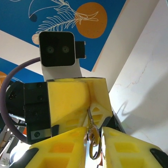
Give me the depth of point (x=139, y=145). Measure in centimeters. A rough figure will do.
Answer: 7
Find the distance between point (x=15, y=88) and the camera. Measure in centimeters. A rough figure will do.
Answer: 22
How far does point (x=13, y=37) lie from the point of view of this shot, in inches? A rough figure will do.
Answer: 27
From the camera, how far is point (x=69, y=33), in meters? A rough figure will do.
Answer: 0.17
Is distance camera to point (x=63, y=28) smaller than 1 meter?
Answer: Yes.
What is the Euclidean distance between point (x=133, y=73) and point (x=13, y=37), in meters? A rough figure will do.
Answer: 0.58
